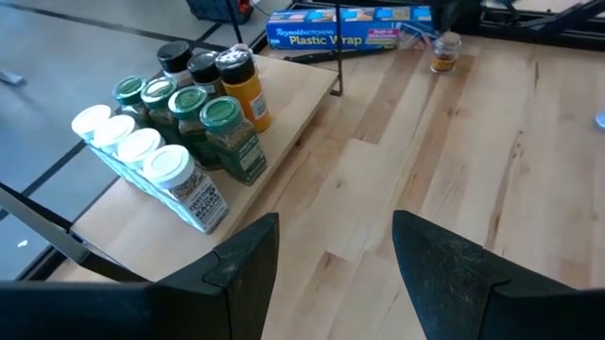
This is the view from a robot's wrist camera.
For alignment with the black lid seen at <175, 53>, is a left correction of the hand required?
Yes

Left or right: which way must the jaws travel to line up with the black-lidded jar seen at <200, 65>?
My answer: left.

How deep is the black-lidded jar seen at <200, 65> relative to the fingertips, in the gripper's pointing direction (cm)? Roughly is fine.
31 centimeters forward.

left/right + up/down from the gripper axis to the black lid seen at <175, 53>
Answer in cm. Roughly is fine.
You'd move 18 centimeters left and 7 centimeters up.

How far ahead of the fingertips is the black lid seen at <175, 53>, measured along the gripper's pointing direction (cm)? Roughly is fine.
Around 33 centimeters forward.

